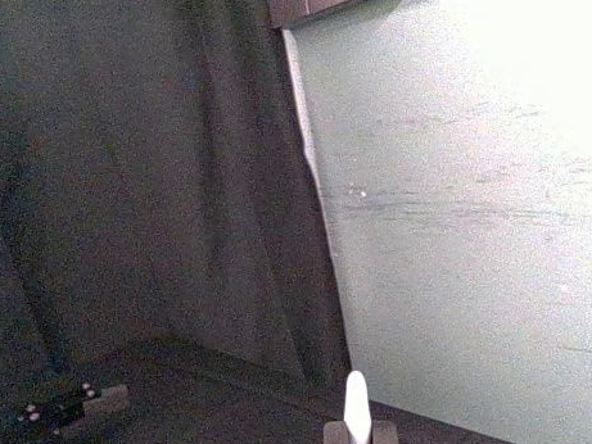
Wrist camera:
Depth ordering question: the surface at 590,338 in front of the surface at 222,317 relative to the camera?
yes

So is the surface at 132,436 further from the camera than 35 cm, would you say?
yes

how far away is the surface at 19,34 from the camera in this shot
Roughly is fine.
about 73 cm

